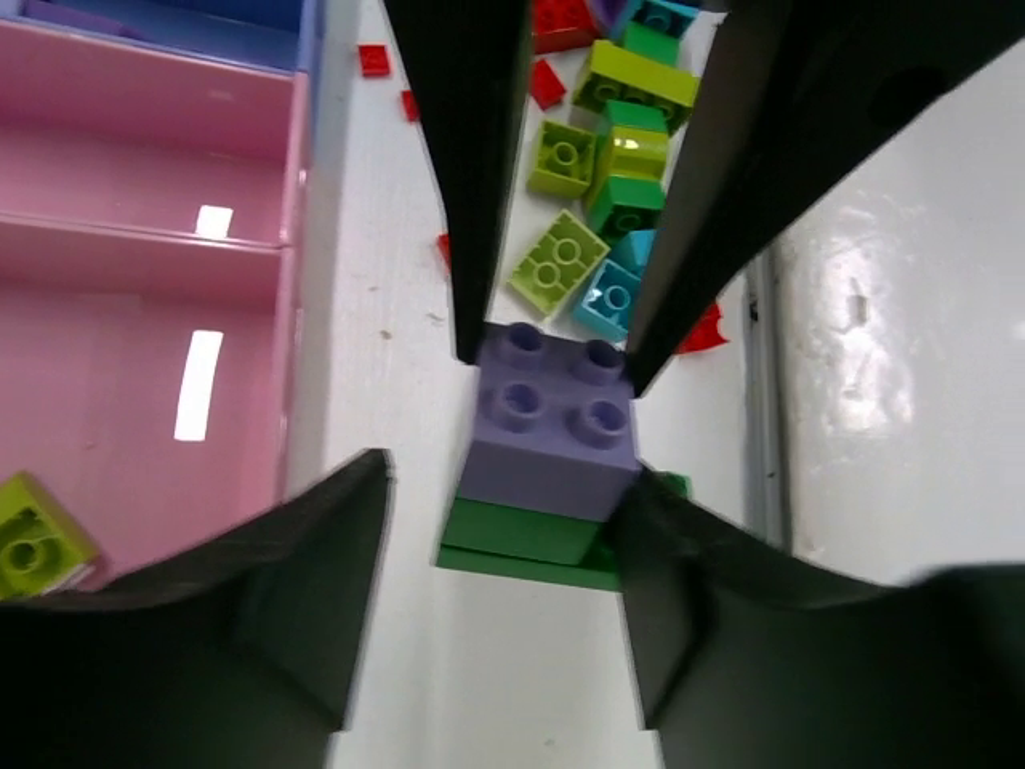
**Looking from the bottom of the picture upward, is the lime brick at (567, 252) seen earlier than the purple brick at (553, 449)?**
no

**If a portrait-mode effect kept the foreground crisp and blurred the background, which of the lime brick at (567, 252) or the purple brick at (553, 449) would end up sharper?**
the purple brick

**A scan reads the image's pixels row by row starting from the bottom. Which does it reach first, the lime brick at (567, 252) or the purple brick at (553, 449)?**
the purple brick

